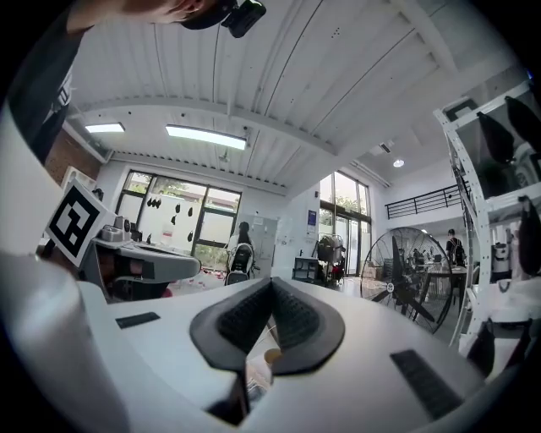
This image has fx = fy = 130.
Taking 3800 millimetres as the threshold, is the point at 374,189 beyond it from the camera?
Yes.
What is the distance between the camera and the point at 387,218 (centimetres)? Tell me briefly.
The point at 387,218 appears at a camera distance of 520.7 centimetres.
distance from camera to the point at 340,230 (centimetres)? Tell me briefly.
The distance from the camera to the point at 340,230 is 452.4 centimetres.
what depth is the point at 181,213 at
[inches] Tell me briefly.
From the lens, the point at 181,213 is about 115.4 inches away.
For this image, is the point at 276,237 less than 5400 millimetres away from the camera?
Yes.
